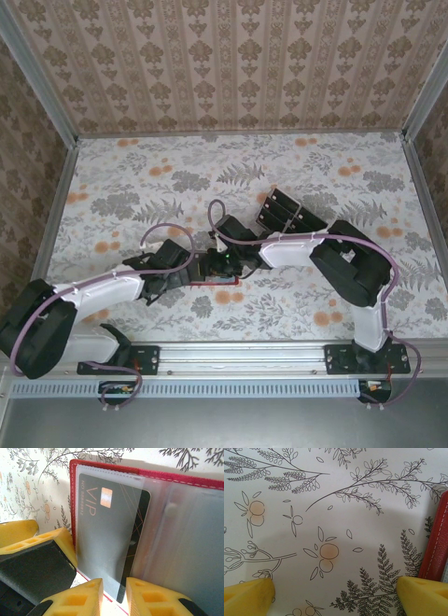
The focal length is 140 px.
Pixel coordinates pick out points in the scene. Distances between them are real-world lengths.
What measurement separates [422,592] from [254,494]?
4.72 inches

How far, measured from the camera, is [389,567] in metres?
0.09

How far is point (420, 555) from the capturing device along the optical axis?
93 millimetres

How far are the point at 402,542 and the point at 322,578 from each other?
0.06 m

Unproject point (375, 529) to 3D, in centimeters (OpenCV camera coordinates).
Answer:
(2.6, -0.2, 9.3)

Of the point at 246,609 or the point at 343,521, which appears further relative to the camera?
the point at 343,521

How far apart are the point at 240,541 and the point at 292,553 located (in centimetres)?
3.7

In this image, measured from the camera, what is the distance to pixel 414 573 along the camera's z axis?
93mm

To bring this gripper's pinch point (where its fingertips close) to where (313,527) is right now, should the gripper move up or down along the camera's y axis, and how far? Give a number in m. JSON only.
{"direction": "up", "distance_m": 0.038}

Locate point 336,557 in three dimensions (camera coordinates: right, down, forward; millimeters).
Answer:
(0, 17, 93)

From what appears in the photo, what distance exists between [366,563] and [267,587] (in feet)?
0.21

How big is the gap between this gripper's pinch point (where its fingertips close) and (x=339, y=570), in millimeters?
9

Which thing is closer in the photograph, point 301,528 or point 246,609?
point 246,609

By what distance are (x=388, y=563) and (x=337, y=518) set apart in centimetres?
4.6

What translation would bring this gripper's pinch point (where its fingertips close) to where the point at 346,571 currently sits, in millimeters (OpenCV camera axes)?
(5, -7, 0)

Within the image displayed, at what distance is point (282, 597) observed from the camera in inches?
3.68

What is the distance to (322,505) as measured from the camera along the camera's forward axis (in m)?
0.09

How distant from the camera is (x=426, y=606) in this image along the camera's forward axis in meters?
0.07

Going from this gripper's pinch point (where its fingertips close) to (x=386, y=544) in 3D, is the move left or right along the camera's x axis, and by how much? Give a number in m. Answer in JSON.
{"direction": "right", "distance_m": 0.032}

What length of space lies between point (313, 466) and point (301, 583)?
0.265ft

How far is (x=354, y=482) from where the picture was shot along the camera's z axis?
9.3 cm

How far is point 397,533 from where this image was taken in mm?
93

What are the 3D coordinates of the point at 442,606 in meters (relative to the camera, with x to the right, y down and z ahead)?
(0.048, 0.034, 0.061)

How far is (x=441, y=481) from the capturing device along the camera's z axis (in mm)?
93
